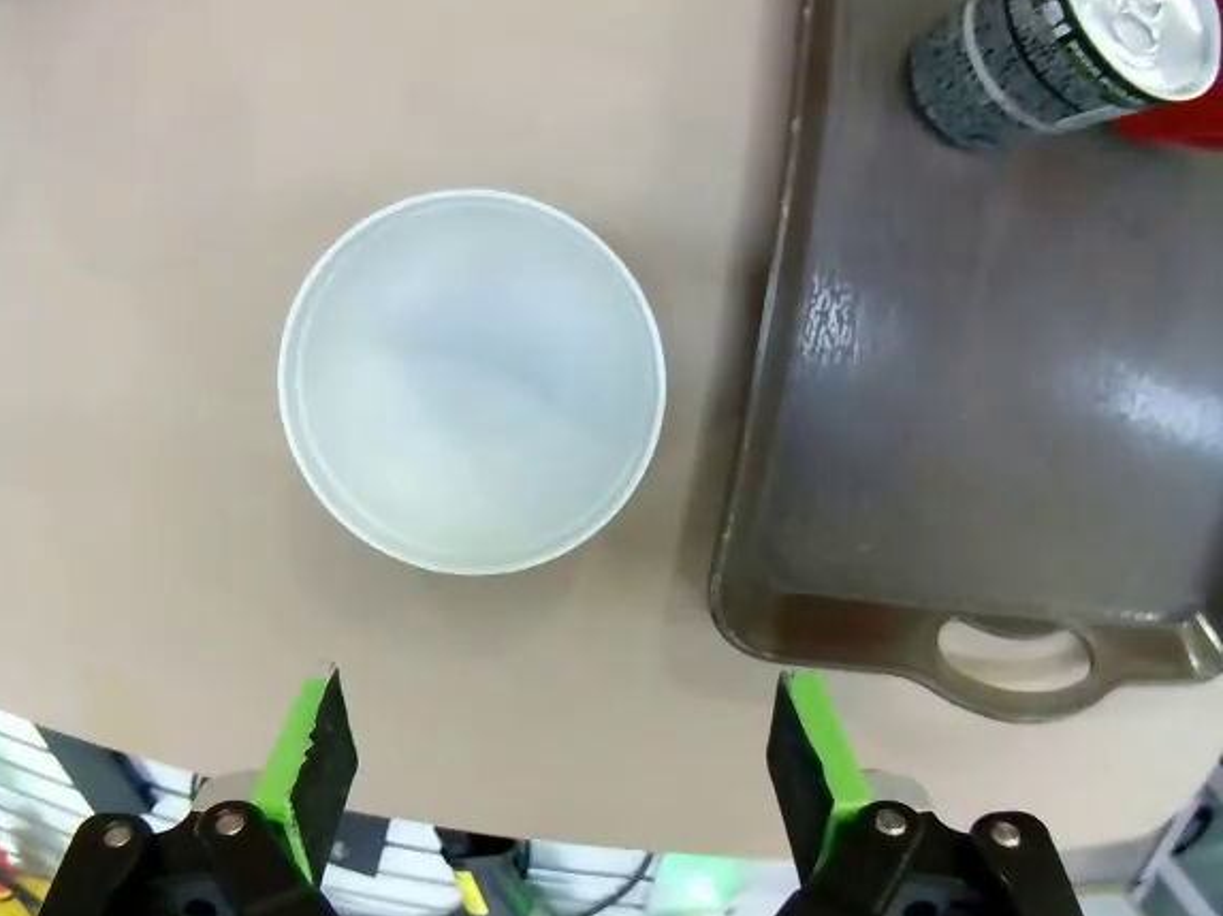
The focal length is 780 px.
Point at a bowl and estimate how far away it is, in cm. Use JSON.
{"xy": [472, 383], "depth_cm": 26.3}
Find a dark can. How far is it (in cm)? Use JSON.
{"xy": [1063, 41], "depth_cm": 13.4}
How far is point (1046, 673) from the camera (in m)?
0.280
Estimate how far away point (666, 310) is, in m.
0.257
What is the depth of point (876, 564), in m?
0.275
